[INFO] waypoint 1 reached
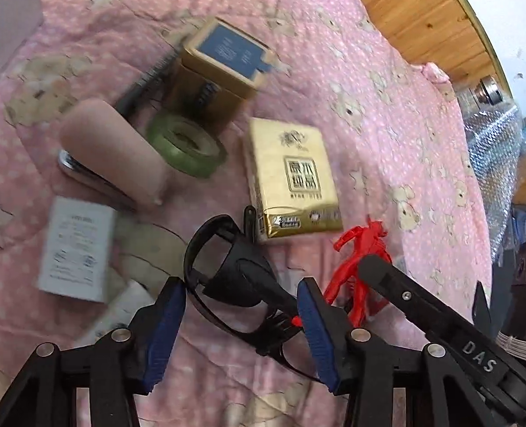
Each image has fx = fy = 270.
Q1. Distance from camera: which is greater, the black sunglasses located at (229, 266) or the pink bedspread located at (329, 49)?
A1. pink bedspread

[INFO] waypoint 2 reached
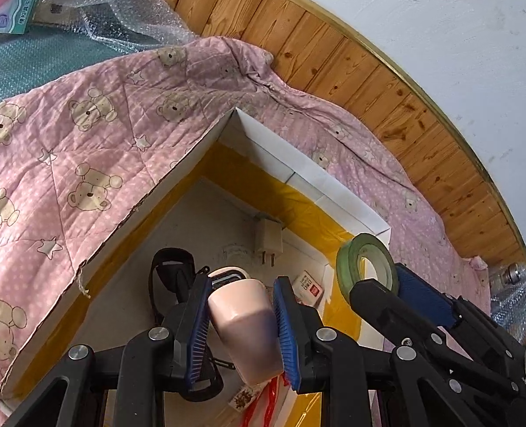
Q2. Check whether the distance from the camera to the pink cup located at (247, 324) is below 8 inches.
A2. Yep.

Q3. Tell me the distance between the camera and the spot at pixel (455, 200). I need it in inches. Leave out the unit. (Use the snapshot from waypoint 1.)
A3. 15.9

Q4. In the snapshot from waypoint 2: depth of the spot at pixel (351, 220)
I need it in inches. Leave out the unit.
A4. 11.9

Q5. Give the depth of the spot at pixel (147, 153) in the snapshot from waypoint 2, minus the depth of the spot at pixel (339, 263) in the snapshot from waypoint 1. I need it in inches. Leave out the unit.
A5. 4.9

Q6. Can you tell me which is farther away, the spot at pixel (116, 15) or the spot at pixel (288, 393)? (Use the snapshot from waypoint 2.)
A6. spot at pixel (116, 15)

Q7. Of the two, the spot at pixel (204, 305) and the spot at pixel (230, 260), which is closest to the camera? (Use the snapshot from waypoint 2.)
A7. spot at pixel (204, 305)

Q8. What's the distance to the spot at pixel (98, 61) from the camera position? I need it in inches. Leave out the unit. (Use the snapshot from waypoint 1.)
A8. 5.0

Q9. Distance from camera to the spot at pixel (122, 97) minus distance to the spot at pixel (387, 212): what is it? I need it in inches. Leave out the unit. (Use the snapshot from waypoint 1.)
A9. -4.9

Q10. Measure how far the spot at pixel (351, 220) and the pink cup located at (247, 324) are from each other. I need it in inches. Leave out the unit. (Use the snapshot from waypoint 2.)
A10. 9.2

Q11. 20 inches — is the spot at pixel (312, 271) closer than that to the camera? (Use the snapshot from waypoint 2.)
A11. Yep.

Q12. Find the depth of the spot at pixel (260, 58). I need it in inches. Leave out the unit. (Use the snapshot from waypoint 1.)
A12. 5.4

